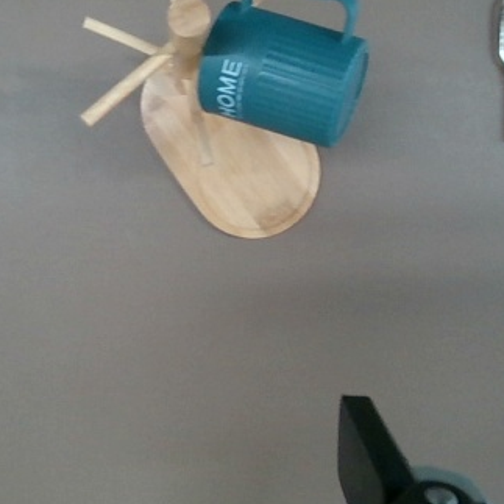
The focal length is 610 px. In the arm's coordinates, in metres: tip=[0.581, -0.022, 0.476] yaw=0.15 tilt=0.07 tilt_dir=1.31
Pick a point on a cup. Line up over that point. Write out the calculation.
Cup: pixel (286, 78)
Going straight down, the gripper lands at: (176, 253)
Error right in the picture: about 0.074 m
Error up in the picture: about 0.136 m
Picture right, in the arm's axes = (cos(yaw), sin(yaw)) = (cos(0.15), sin(0.15)) = (0.989, 0.149)
Picture up, in the arm's axes = (-sin(yaw), cos(yaw)) = (-0.149, 0.989)
Move = error right * picture right + error up * picture up = 0.074 * (0.989, 0.149) + 0.136 * (-0.149, 0.989) = (0.053, 0.146) m
Target = tip + move = (0.581, -0.022) + (0.053, 0.146) = (0.634, 0.124) m
Length of the move = sqrt(0.053^2 + 0.146^2) = 0.155 m
Lined up to begin with (within 0.02 m)? 0.155 >= 0.02, so no
